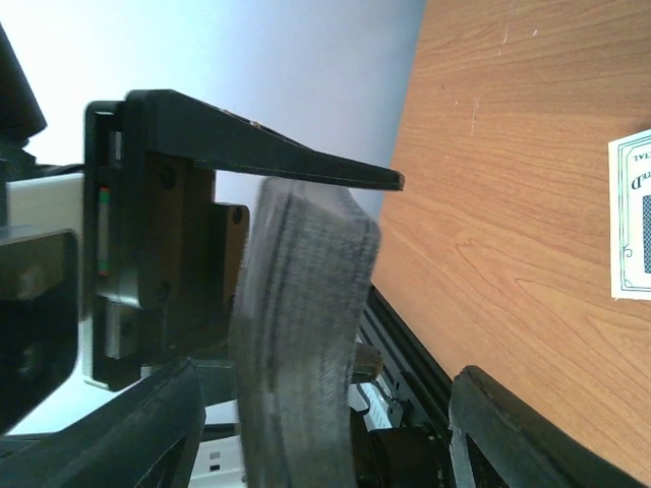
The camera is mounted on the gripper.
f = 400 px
[request] Depth estimate for pixel x=14, y=322, please. Measure in centimetres.
[reply] 8.9
[request] Pixel x=285, y=95 and pixel x=82, y=182: which of them is farther from the lens?
[reply] pixel x=285, y=95
[request] Depth to pixel x=190, y=349, please. Measure in centimetres.
[reply] 14.8
[request] Give me the range from the camera to pixel x=467, y=36. Measure in centimetres.
[reply] 39.8
[request] Which one is closer up, pixel x=17, y=18 or pixel x=131, y=318?
[reply] pixel x=131, y=318
[request] Pixel x=17, y=18 is how far from pixel x=14, y=322? Measure in centimetres.
[reply] 52.2
